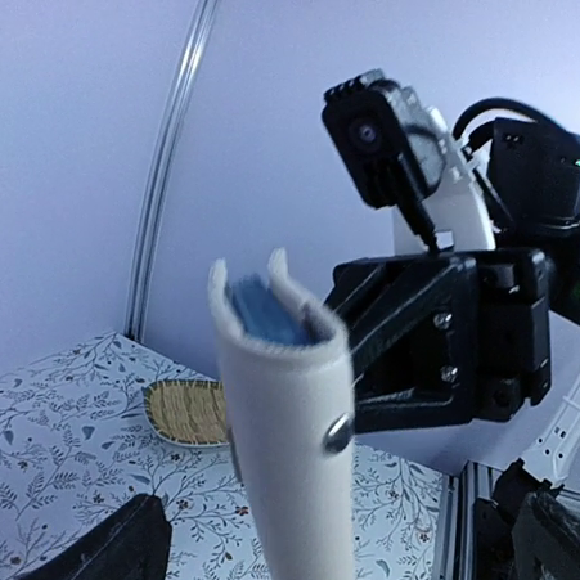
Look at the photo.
Which gripper-frame move puts the fingers right at the holder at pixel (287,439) in centimeters? Answer: Left 0.8cm, up 4.0cm, back 1.3cm
